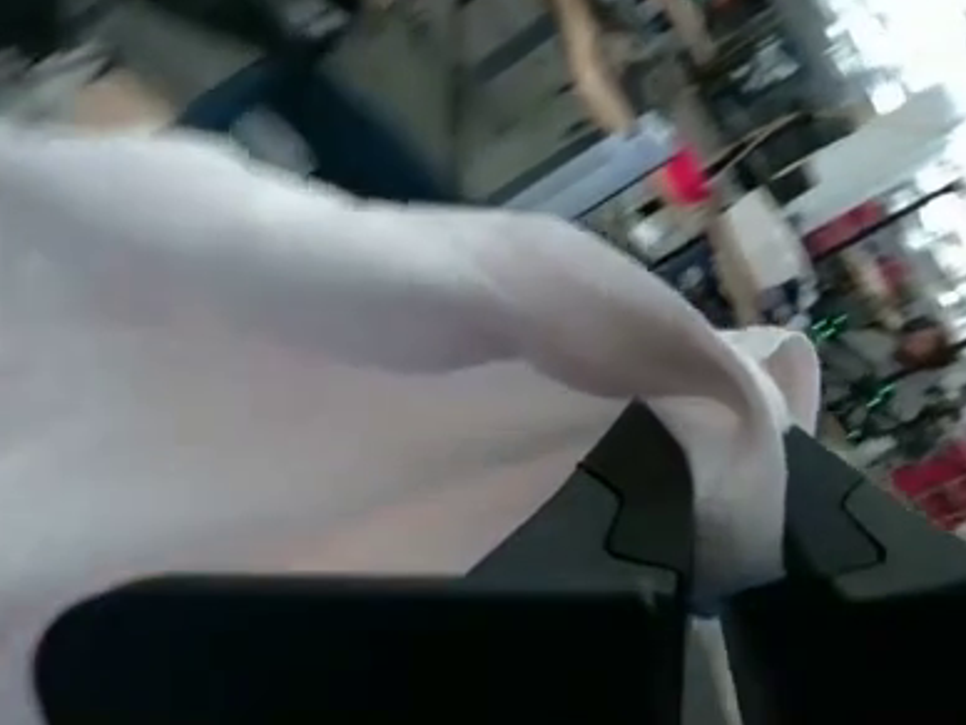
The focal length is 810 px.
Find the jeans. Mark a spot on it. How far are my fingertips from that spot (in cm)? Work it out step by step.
Where the fingertips would meet: pixel (682, 422), depth ≈ 10.9 cm
Jeans: pixel (367, 160), depth ≈ 49.7 cm
Ahead = object depth − fingertip depth = 49.7 − 10.9 = 38.8 cm
Right of the fingertips ≈ -15.6 cm
Down from the fingertips ≈ -9.4 cm
Straight-line distance = √(ahead² + right² + down²) = √(38.8² + (-15.6)² + (-9.4)²) = 42.9 cm
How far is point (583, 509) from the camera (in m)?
0.067
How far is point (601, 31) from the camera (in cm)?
306.1
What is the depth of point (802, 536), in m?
0.064
